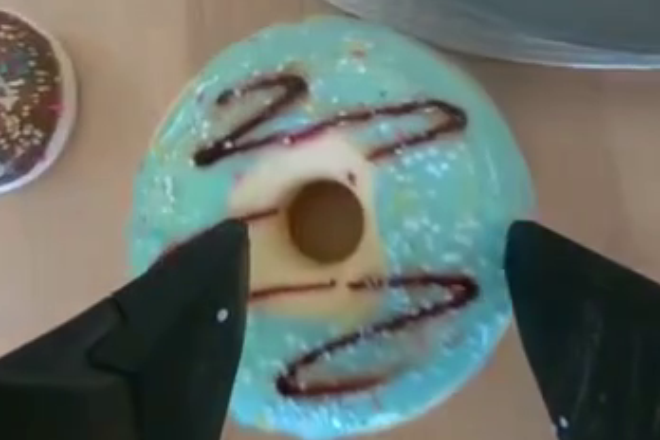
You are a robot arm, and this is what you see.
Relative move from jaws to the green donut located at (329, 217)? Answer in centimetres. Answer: left by 1.0, up by 0.4, forward by 0.9
